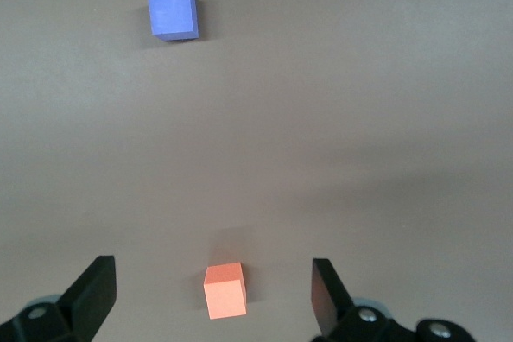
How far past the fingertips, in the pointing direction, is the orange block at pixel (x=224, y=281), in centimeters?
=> 35.5 cm in the pointing direction.
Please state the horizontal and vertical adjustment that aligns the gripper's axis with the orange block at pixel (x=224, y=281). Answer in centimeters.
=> It's 1.0 cm left and 20.8 cm down in the gripper's frame.
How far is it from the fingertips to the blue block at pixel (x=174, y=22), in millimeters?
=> Roughly 395 mm.
